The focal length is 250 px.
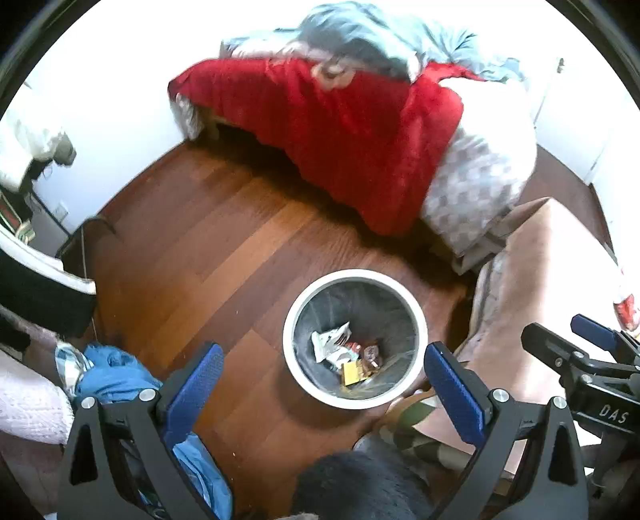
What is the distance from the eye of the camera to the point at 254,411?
54.9 centimetres

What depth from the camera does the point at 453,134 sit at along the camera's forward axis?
42.5 cm

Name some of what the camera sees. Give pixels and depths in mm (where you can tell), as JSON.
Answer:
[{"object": "red blanket", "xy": [340, 132], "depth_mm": 582}, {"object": "blue garment", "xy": [116, 374]}, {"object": "yellow packet", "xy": [351, 373], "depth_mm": 534}, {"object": "round white-rimmed trash bin", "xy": [298, 308], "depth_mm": 413}]

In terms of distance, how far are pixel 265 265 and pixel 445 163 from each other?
595 mm

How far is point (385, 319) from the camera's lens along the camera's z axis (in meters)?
0.496

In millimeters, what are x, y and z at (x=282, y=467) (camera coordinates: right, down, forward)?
(-102, 499, 471)

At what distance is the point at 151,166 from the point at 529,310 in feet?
5.337

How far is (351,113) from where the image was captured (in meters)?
0.529

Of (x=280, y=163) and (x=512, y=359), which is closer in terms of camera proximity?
(x=512, y=359)

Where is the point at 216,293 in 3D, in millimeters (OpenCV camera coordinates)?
(-332, 69, 717)

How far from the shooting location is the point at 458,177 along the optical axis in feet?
1.558

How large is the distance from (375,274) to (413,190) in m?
0.278

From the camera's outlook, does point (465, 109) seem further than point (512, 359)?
Yes

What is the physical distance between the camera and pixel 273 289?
2.380ft

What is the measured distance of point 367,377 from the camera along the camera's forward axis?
0.553 m

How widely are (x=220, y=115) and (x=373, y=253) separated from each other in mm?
874

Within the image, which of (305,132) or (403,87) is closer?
(403,87)

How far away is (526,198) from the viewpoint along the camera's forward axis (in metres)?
0.438
